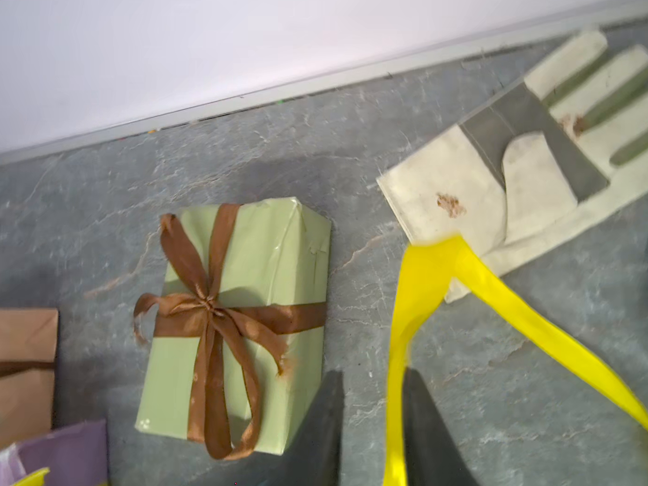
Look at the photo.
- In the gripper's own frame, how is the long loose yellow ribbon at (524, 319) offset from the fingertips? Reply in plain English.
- Measured from the fingertips in the end effector's frame, the long loose yellow ribbon at (524, 319) lies 0.123 m right, 0.096 m down and 0.128 m forward.
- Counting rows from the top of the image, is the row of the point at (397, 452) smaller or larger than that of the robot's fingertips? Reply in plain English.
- The row number is larger for the point at (397, 452).
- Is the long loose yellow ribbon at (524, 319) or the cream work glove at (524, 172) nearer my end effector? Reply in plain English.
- Among the long loose yellow ribbon at (524, 319) and the cream work glove at (524, 172), the end effector's fingertips are closer to the long loose yellow ribbon.
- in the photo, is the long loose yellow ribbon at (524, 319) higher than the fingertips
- Yes.
